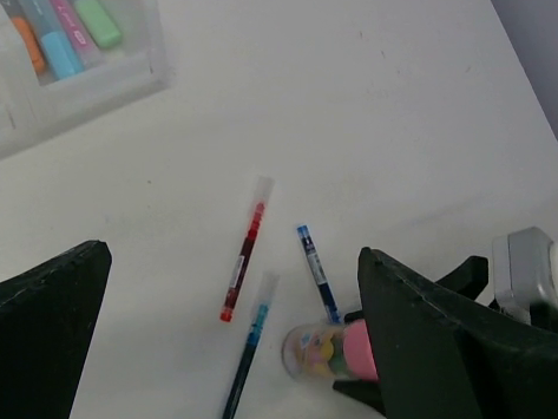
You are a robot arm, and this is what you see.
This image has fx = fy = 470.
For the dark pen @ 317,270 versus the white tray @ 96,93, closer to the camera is the white tray.
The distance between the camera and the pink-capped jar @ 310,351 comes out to 37.0 centimetres.
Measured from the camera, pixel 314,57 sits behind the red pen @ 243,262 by 11.0 centimetres.
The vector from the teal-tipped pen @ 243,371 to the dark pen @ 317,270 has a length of 11.7 centimetres.
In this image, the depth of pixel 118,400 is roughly 33.9 centimetres.
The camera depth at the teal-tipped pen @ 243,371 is 38.4 centimetres.
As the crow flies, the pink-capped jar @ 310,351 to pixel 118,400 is 15.1 centimetres.
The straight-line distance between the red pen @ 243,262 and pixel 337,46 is 28.9 centimetres.
